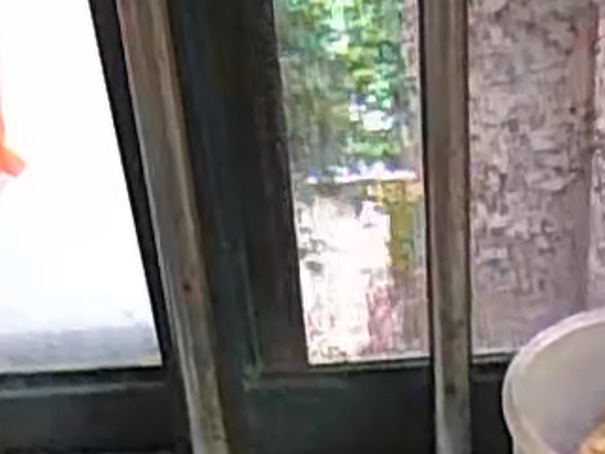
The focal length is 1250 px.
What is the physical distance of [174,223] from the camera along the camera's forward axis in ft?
1.546

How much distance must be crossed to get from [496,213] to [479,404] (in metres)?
0.082

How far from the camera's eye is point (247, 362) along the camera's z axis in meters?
0.546

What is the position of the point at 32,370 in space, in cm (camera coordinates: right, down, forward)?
(-12.5, 6.6, 57.4)

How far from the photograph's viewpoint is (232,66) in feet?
1.532

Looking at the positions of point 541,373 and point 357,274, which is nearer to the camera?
point 541,373

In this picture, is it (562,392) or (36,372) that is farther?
(36,372)

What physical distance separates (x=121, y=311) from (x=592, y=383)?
0.215 meters

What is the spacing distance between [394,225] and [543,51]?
0.093 metres

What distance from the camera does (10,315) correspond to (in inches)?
22.72

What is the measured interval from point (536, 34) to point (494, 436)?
0.174 meters

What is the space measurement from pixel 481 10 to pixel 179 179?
0.129 m

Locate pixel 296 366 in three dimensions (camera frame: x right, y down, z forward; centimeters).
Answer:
(-0.3, 6.2, 55.2)

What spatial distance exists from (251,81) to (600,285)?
173 mm

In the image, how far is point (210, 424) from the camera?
521 millimetres

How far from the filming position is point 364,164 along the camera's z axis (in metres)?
0.498

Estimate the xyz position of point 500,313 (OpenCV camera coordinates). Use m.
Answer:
(0.083, 0.036, 0.528)

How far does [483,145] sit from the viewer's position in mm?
494

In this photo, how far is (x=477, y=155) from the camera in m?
0.496

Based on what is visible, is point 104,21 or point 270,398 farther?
point 270,398

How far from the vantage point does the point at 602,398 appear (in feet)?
1.597
